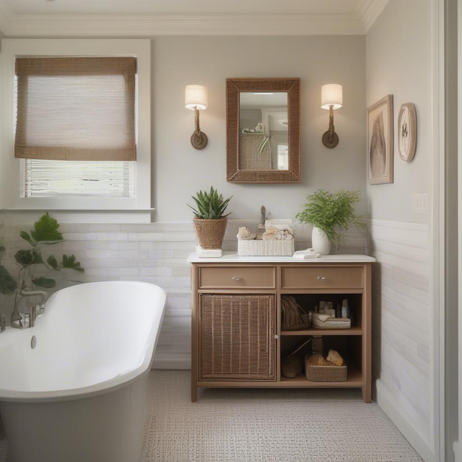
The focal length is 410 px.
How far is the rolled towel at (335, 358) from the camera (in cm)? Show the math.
Opposite edges: (326, 356), (344, 362)
Actual size ≈ 12.1 cm
Size in the image = √((344 - 326)² + (362 - 356)²) = 19 px
Depth = focal length × actual size / size in the image = 410 × 12.1 / 19 = 261.1 cm
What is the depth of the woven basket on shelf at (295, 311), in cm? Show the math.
Opposite edges: (291, 296), (291, 330)
Actual size ≈ 23.0 cm
Size in the image = 330 - 296 = 34 px
Depth = focal length × actual size / size in the image = 410 × 23.0 / 34 = 277.4 cm
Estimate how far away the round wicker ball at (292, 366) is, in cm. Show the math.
Opposite edges: (291, 355), (291, 378)
Actual size ≈ 15.2 cm
Size in the image = 378 - 355 = 23 px
Depth = focal length × actual size / size in the image = 410 × 15.2 / 23 = 271.0 cm
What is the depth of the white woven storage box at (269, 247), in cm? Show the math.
Opposite edges: (237, 247), (294, 247)
Actual size ≈ 38.1 cm
Size in the image = 294 - 237 = 57 px
Depth = focal length × actual size / size in the image = 410 × 38.1 / 57 = 274.1 cm
